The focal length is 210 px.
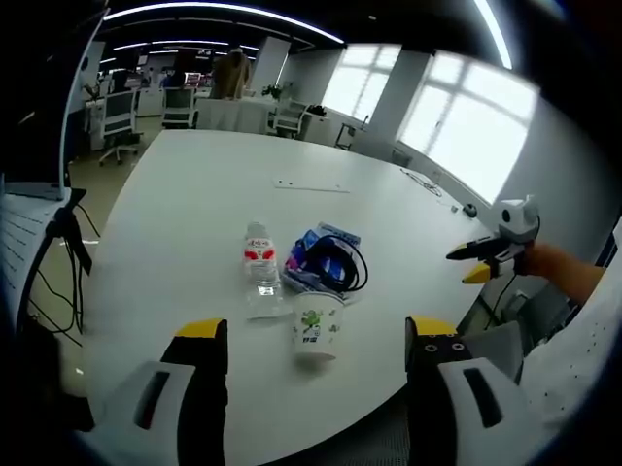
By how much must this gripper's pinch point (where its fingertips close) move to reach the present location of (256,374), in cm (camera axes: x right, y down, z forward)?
(-7.2, 12.7, 7.6)

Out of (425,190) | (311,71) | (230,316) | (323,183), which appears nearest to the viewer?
(230,316)

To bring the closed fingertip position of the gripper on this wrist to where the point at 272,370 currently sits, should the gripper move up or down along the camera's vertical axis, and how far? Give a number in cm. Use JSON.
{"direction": "down", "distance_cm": 12.7}

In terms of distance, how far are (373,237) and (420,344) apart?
0.497 meters

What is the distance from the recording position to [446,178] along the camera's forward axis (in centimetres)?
216.2

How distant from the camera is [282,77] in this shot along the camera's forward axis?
16.357 feet

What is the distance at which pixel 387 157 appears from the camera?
1905 mm

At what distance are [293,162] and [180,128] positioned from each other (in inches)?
92.86

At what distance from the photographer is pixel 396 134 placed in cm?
268.7

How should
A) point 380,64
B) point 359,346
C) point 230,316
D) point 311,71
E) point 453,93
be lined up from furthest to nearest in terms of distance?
point 311,71 → point 380,64 → point 453,93 → point 359,346 → point 230,316

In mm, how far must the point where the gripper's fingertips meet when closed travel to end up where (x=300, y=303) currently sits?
139

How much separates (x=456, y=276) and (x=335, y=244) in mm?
463

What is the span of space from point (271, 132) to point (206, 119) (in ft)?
8.102

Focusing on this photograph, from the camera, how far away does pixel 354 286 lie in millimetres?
357

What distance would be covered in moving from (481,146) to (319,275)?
2.671m

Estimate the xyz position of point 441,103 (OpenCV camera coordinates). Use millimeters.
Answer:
(1730, -1764, 2022)

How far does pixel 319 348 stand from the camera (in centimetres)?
21.0

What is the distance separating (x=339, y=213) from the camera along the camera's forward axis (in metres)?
0.591

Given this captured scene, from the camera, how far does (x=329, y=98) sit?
12.666 ft

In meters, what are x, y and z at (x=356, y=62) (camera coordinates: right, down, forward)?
(0.818, -3.471, 3.099)

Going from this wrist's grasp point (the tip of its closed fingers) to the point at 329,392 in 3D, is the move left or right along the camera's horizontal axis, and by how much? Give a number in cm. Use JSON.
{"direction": "right", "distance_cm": 2.0}

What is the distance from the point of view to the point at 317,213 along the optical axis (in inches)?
21.57

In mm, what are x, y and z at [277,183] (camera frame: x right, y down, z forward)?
(-120, -147, 610)

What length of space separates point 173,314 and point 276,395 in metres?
0.174

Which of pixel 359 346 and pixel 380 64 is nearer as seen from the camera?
pixel 359 346

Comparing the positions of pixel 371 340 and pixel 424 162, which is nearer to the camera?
pixel 371 340
